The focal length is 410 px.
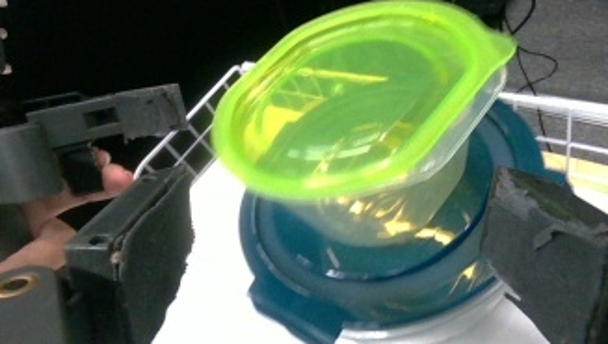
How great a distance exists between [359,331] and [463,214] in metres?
0.064

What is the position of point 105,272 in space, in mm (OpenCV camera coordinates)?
(-32, 16, 64)

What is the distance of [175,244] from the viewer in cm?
8.5

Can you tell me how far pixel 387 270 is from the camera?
0.537ft

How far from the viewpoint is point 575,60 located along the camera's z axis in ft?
4.352

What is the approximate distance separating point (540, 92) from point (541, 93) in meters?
0.013

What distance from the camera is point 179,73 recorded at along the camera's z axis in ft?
4.045

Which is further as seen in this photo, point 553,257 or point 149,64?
point 149,64

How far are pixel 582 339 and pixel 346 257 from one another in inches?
4.34

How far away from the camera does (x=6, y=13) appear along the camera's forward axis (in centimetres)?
90.0

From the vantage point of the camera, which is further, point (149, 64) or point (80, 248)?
point (149, 64)

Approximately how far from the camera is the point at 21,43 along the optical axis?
3.056ft

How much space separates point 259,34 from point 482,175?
53.52 inches

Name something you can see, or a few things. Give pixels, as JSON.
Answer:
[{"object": "bright green lid", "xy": [363, 105]}]

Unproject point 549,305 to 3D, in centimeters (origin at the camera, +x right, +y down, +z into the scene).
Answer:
(4.7, 2.6, 7.7)

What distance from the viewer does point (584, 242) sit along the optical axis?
6.8cm

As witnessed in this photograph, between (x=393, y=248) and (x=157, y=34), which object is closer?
(x=393, y=248)

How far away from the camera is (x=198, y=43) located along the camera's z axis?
4.132ft
